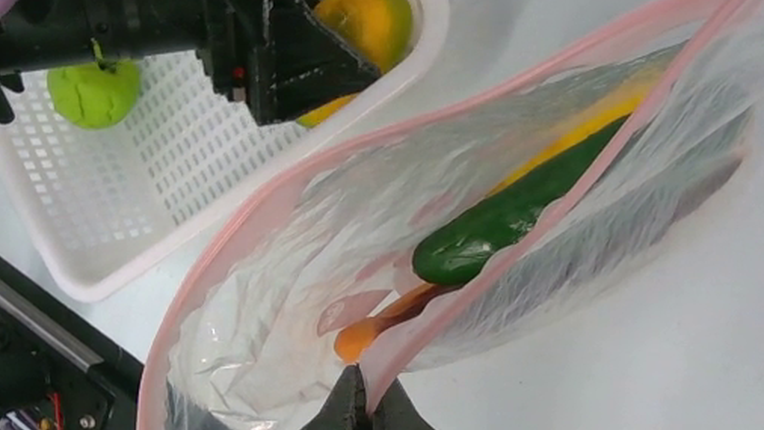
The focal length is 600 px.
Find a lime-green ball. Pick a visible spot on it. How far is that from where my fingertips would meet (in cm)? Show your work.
Where the fingertips would meet: pixel (368, 367), depth ≈ 14.9 cm
Lime-green ball: pixel (94, 98), depth ≈ 45.5 cm
Ahead = object depth - fingertip depth = 45.5 - 14.9 = 30.6 cm
Right of the fingertips ≈ -21.4 cm
Down from the fingertips ≈ -17.2 cm
Total distance = √(ahead² + right² + down²) = √(30.6² + (-21.4)² + (-17.2)²) = 41.1 cm
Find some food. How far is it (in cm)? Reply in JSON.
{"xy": [370, 12], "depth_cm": 36.7}
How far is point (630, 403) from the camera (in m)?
0.402
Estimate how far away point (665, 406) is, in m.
0.393
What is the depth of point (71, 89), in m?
0.451
